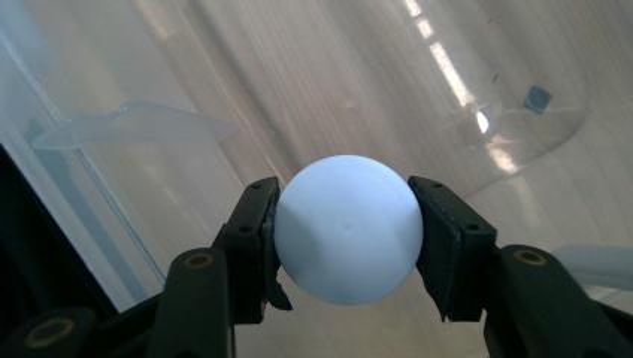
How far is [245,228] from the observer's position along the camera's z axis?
7.3 cm

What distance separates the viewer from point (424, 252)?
83 millimetres

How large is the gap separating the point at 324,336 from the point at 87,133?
0.547 ft

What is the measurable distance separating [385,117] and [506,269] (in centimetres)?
11.0

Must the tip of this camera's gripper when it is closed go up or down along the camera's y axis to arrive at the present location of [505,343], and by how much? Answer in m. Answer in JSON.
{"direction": "down", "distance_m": 0.025}

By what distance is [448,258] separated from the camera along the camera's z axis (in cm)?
7.2

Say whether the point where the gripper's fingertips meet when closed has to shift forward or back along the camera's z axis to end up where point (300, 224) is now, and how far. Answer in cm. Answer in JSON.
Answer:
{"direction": "back", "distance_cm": 3.2}

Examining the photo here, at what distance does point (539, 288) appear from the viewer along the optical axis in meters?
0.058

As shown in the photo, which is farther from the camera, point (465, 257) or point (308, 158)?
point (308, 158)

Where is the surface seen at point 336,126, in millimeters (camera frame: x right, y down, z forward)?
(10, -27, 163)

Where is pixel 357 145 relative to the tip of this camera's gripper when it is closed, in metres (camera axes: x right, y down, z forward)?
(0.012, -0.023, 0.051)

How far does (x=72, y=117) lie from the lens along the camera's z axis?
169 mm

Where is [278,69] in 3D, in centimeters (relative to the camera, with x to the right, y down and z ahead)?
(-1.9, -5.5, 16.1)

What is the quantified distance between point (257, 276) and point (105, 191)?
0.144 meters

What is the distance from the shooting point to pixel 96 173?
0.172m

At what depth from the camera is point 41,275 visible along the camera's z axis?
0.184 meters

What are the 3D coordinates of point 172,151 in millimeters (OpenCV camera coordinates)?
(-75, -14, 169)

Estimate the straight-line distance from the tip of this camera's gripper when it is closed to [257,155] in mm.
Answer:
69

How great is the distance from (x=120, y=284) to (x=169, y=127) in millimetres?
92

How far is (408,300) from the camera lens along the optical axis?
172mm

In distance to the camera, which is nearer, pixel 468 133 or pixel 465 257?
pixel 465 257

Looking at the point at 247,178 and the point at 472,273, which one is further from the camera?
the point at 247,178

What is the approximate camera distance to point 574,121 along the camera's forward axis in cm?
15.9

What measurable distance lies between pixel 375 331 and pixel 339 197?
0.417ft

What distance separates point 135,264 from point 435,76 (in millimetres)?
186
